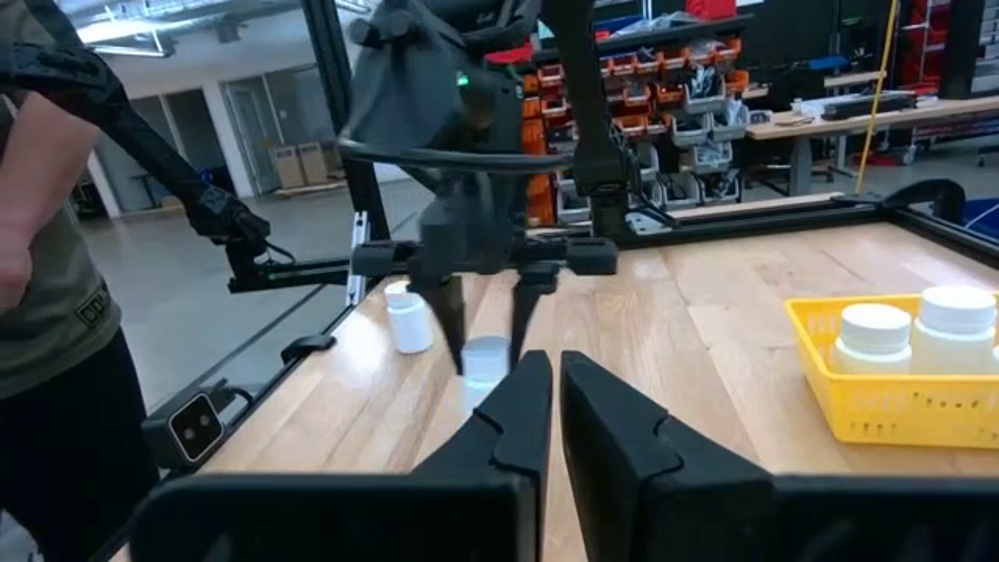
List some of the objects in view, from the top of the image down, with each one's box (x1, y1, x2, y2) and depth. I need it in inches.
- orange storage bin: [715, 37, 741, 62]; 84.5 in
- orange storage bin: [635, 52, 663, 73]; 85.4 in
- orange storage bin: [726, 70, 749, 94]; 87.4 in
- orange storage bin: [656, 86, 684, 106]; 86.2 in
- wooden workbench: [746, 97, 999, 140]; 78.2 in
- cardboard box: [298, 140, 340, 186]; 189.2 in
- cardboard box: [272, 145, 306, 189]; 188.5 in
- wooden workbench: [203, 223, 999, 562]; 19.0 in
- yellow plastic basket: [785, 295, 999, 448]; 11.4 in

